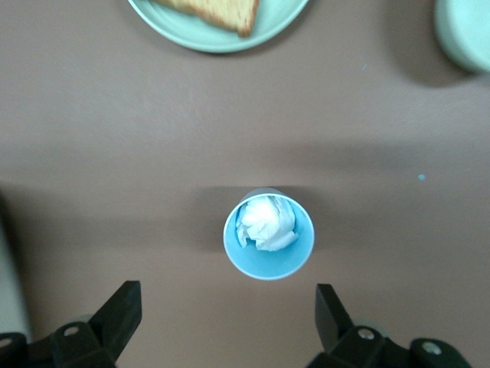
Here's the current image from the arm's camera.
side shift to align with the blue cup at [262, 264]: right 2.5 cm
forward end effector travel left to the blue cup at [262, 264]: 11.1 cm
